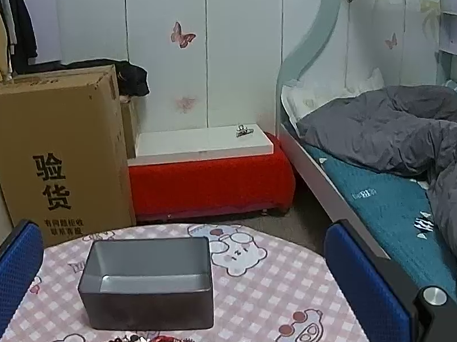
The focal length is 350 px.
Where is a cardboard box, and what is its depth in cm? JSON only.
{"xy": [128, 104], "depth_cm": 150.6}
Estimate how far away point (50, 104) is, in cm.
105.2
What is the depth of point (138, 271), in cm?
43.2
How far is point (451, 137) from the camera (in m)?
0.890
